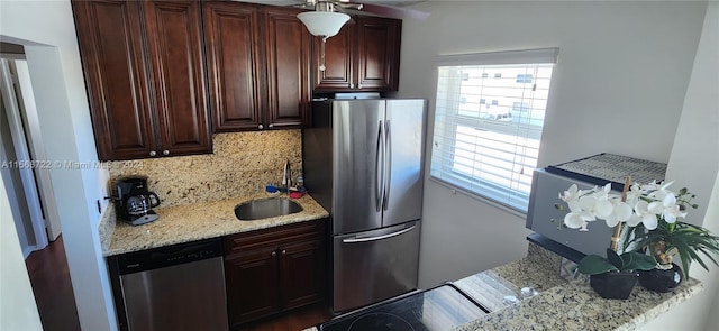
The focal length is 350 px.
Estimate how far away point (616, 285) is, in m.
1.07
